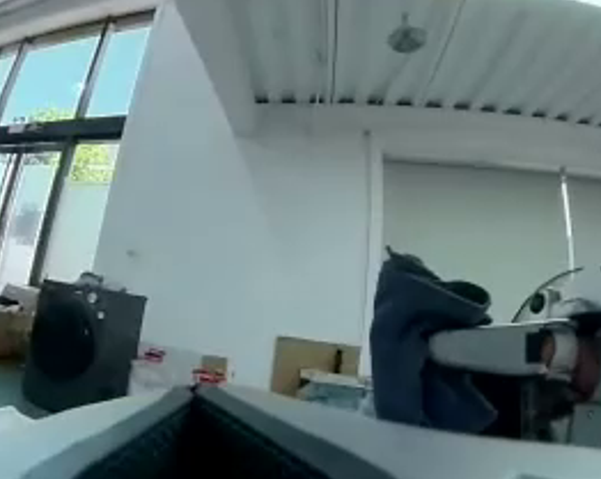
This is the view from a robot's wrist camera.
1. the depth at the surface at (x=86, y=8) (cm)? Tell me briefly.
The camera sees the surface at (x=86, y=8) at a depth of 350.1 cm.
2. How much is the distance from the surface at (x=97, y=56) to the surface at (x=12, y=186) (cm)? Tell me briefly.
The straight-line distance between the surface at (x=97, y=56) and the surface at (x=12, y=186) is 209.3 cm.
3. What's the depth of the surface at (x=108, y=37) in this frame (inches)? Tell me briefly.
The surface at (x=108, y=37) sits 147.3 in from the camera.
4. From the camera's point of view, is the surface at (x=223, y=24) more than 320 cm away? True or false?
False.
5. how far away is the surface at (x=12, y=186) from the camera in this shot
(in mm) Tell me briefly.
The distance from the camera to the surface at (x=12, y=186) is 3218 mm.
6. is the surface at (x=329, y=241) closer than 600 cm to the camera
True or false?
True.
